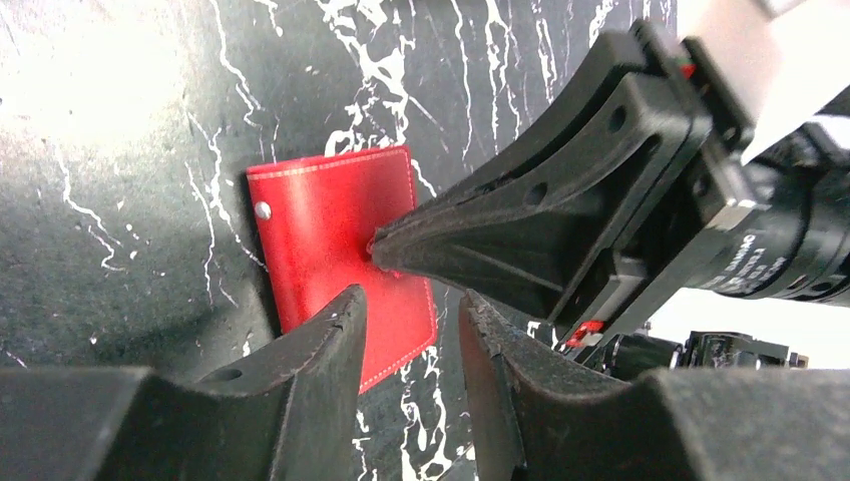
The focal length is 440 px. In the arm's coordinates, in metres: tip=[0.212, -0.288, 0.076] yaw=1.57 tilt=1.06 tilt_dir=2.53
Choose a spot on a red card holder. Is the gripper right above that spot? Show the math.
Red card holder: pixel (332, 197)
Where the gripper would land: (330, 280)
Offset right in the picture: about 0.001 m
Offset up in the picture: about 0.035 m
Picture right, in the arm's axes = (cos(yaw), sin(yaw)) = (cos(1.57), sin(1.57)) = (0.001, 1.000)
Picture up, in the arm's axes = (-sin(yaw), cos(yaw)) = (-1.000, 0.001)
Move = offset right * picture right + offset up * picture up = 0.001 * (0.001, 1.000) + 0.035 * (-1.000, 0.001) = (-0.035, 0.001) m
Target = tip + move = (0.212, -0.288) + (-0.035, 0.001) = (0.177, -0.287) m
Distance to move = sqrt((-0.035)^2 + 0.001^2) = 0.035 m
Lined up (within 0.02 m)? 0.035 >= 0.02, so no
